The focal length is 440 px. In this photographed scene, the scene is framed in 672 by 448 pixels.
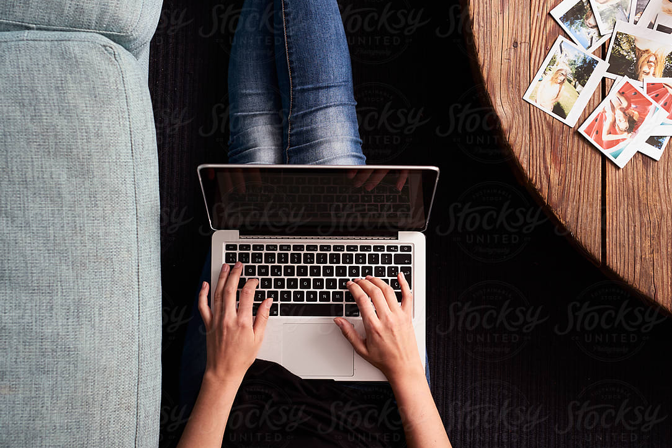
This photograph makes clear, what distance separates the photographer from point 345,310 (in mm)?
933

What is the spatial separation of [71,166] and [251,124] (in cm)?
46

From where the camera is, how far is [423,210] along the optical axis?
2.89 ft

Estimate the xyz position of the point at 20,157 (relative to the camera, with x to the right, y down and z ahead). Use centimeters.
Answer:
(-50, -11, 70)

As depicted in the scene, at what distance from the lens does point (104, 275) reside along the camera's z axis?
72cm

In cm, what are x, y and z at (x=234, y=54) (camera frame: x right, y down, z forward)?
(-26, -43, 113)

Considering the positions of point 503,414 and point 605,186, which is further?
point 503,414

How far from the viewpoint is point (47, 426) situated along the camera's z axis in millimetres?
700

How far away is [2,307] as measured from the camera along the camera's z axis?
0.69 meters

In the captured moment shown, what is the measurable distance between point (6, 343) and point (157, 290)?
0.76 feet

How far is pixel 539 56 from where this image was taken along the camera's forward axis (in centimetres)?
83

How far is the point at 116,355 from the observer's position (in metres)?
0.73

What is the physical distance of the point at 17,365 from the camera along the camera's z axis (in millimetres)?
696

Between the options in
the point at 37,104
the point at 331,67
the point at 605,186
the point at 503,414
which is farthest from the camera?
the point at 503,414

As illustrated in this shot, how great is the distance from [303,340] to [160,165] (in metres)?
0.74

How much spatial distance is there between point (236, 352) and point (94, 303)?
0.28 m

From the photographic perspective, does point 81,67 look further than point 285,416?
No

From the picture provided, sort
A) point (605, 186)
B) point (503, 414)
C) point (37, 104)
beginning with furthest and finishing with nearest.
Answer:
point (503, 414)
point (605, 186)
point (37, 104)

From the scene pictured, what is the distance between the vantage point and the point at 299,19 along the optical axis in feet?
3.36

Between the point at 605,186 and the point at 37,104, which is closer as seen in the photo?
the point at 37,104

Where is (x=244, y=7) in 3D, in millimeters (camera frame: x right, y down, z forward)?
(-230, -547, 1117)

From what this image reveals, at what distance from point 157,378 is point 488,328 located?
917 mm

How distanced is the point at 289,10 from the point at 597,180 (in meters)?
0.75
